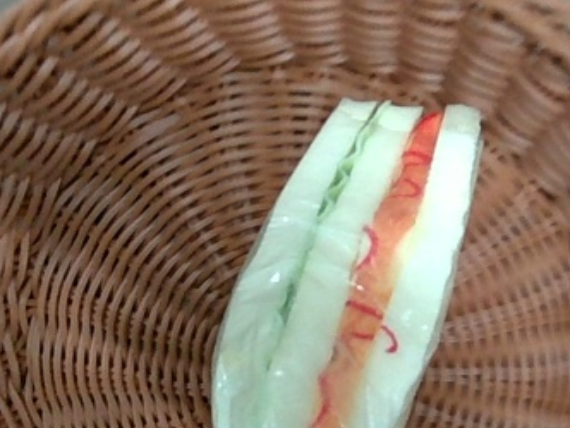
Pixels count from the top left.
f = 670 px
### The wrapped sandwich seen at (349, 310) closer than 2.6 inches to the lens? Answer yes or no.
no

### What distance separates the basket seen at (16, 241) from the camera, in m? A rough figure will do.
Roughly 0.26 metres.

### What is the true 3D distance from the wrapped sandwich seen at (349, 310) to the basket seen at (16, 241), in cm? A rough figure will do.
Straight line: 15 centimetres.

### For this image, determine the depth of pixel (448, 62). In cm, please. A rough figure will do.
Around 22 centimetres.

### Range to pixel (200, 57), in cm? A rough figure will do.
Approximately 24 centimetres.

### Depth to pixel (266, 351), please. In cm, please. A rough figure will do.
Roughly 16 centimetres.

